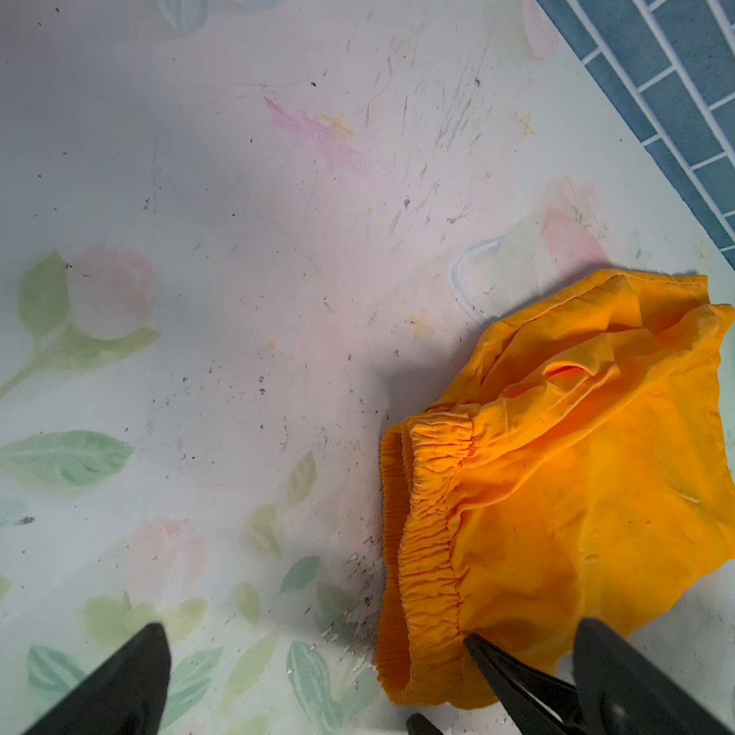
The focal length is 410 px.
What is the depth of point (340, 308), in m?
0.273
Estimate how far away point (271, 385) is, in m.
0.247
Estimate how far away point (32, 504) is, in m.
0.189
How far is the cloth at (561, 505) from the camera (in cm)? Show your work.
True size ≈ 27.4 cm
Opposite edges: (561, 292), (561, 656)
Size in pixels = 656 - 292 = 364 px
Depth = focal length * true size / size in pixels = 410 * 27.4 / 364 = 30.9 cm
